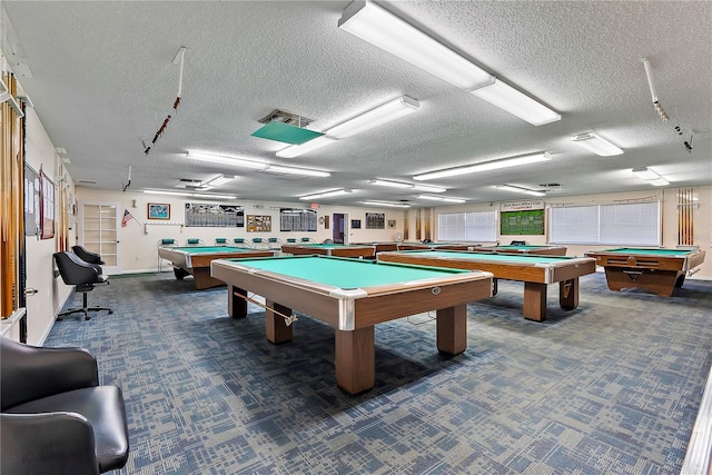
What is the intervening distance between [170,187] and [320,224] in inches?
237

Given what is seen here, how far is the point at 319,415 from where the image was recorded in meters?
2.02

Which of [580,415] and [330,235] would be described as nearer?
[580,415]

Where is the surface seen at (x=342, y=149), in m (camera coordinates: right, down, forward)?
(-0.20, -1.24, 4.48)

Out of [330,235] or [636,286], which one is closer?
[636,286]

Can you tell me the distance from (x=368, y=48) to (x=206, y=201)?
32.4 feet

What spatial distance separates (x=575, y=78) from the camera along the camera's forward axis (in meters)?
2.40

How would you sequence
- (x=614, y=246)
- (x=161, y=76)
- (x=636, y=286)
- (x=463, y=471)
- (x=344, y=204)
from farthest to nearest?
(x=344, y=204)
(x=614, y=246)
(x=636, y=286)
(x=161, y=76)
(x=463, y=471)

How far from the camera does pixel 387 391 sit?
2.34 m

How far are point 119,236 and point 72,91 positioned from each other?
7743mm

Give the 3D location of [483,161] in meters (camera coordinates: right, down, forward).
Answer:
(2.14, -1.27, 5.31)

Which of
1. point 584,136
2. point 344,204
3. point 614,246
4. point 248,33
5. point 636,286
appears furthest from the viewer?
point 344,204

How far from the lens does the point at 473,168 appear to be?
221 inches

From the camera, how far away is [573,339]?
11.2ft

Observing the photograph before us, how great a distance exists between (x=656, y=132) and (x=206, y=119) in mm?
5105

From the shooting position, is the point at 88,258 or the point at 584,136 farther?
the point at 88,258

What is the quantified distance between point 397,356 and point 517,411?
3.71 ft

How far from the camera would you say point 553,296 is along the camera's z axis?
18.8ft

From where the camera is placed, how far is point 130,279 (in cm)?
784

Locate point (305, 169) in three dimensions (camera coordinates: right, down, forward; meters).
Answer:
(-0.92, -1.24, 5.76)

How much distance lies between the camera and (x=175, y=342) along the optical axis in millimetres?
3371

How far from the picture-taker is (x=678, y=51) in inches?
79.1

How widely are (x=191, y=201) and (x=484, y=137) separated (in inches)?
364
